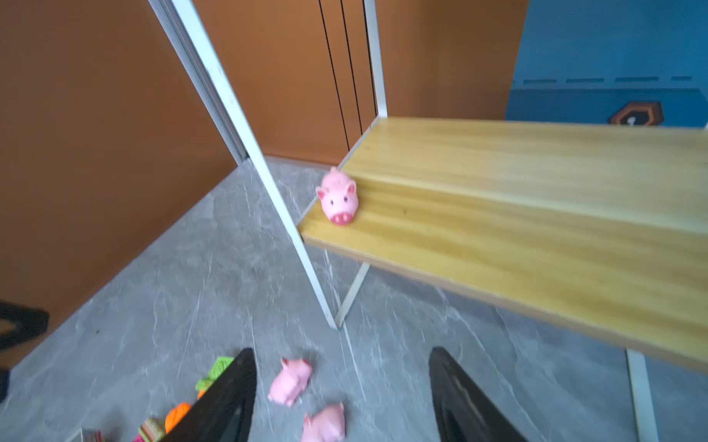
Prompt: What's the camera's distance to the spot at pixel [634, 297] (cm)? No need to be exact.
Response: about 15 cm

Prompt: Does the camera see the spot at pixel [175, 400] from a shorter distance than the spot at pixel [33, 127]?
Response: yes

Prompt: How far from the camera would you say the spot at pixel [77, 31] is (cm)? No need to be exact.
Response: about 40 cm

Prompt: Estimate the camera's range to the spot at pixel [74, 206]. I need it in cm. No need to be exact.
Response: about 42 cm

